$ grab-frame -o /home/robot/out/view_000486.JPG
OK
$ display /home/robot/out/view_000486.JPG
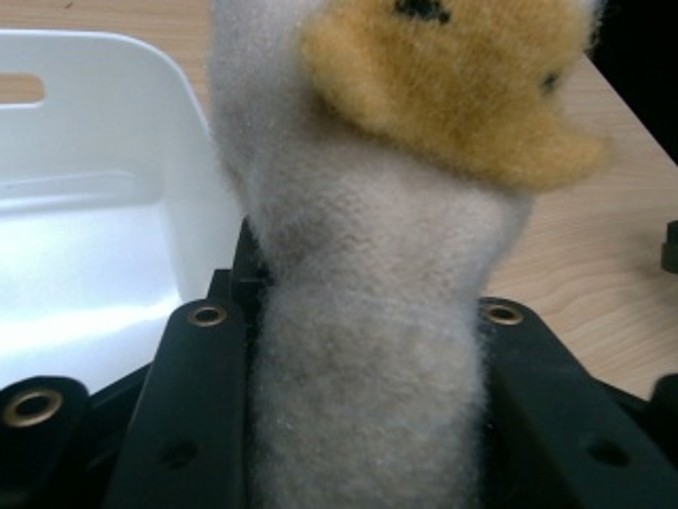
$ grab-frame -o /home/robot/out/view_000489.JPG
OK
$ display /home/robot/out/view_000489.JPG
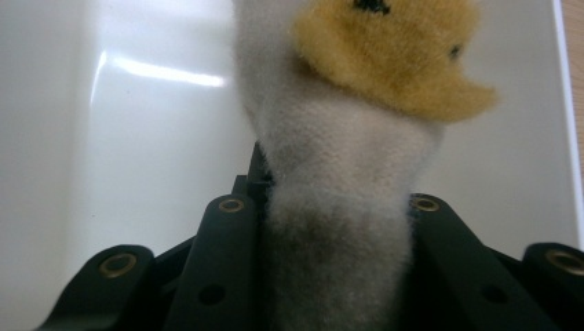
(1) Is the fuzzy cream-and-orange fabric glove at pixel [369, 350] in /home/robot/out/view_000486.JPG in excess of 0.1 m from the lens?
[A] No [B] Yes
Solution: A
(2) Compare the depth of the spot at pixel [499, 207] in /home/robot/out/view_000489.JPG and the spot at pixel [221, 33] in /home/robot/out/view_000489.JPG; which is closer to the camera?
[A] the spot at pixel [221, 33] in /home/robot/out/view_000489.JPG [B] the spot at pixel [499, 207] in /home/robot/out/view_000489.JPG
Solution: A
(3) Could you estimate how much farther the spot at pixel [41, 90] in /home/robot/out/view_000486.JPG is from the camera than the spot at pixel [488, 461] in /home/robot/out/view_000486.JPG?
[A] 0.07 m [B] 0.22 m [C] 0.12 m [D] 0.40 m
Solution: B
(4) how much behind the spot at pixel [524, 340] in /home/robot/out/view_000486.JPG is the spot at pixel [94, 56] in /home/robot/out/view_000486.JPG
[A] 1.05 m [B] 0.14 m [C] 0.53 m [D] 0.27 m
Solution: B
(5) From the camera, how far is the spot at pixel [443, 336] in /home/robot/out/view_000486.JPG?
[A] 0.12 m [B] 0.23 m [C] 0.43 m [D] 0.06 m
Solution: D
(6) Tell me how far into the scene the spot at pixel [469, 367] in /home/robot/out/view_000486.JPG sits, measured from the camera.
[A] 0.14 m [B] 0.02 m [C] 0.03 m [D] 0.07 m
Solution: D
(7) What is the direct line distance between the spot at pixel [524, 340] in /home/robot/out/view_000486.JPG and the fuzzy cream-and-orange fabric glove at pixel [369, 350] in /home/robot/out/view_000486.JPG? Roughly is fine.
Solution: 0.03 m
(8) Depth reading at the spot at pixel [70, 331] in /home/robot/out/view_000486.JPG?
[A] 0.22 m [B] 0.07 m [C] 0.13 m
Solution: A
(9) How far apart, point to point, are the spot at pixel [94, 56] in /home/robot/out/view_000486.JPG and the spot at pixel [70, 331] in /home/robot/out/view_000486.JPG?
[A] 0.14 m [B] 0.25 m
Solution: A
